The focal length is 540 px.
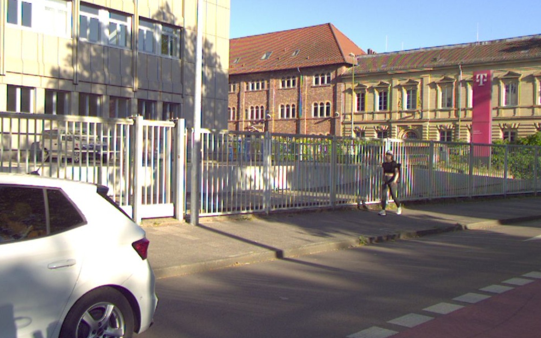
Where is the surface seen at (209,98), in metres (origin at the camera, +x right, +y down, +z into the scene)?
(-4.63, -5.11, 40.45)

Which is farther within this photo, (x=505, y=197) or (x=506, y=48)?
(x=506, y=48)

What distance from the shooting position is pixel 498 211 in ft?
53.6

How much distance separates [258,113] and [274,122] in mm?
4495

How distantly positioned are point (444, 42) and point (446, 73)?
6.52 m

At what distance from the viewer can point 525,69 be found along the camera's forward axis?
2079 inches

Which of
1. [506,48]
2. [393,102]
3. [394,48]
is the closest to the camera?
[506,48]

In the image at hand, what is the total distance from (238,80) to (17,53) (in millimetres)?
44719

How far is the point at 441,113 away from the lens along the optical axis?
187 feet

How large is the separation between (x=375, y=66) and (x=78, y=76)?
3834cm

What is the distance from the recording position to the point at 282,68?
67.1 metres

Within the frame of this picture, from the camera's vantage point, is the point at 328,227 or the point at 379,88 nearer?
the point at 328,227

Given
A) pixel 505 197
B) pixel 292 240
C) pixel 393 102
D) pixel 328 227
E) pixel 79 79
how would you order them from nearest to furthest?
pixel 292 240
pixel 328 227
pixel 505 197
pixel 79 79
pixel 393 102

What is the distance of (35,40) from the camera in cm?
2821

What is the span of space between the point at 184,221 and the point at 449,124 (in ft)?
163

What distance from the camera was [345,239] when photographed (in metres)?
10.4

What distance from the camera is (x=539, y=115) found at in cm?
5232

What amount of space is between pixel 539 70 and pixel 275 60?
1098 inches

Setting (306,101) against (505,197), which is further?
(306,101)

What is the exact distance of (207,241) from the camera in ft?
29.9

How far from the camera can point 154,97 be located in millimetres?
35741

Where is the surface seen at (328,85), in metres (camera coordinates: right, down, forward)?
(6.34, -9.24, 63.80)

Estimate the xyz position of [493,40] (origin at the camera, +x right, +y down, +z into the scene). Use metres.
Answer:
(21.75, -12.43, 58.46)
